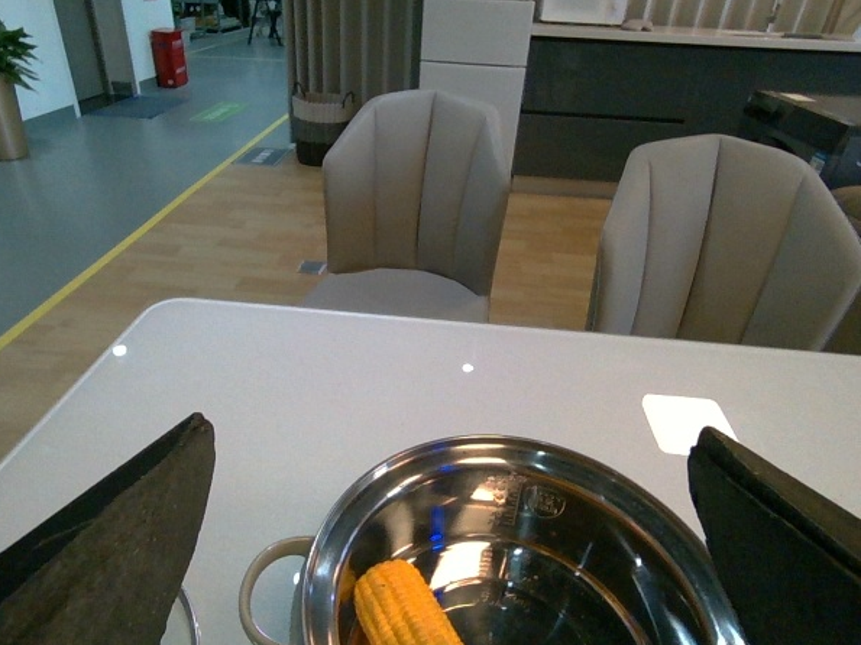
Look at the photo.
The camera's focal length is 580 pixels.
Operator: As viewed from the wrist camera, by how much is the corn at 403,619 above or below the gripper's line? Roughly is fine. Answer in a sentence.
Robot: Jog 9 inches down.
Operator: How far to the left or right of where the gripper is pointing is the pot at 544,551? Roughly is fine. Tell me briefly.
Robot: 4 inches to the right, approximately.
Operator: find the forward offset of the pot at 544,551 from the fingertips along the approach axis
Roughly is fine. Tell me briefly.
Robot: 8 inches or so.
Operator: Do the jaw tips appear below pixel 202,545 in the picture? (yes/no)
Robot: No.
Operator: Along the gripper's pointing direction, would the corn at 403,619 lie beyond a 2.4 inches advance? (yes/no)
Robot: yes
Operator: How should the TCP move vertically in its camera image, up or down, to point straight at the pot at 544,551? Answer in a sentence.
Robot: Shift down.
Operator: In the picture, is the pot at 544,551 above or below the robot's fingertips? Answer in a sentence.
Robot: In the picture, the pot at 544,551 is below the robot's fingertips.
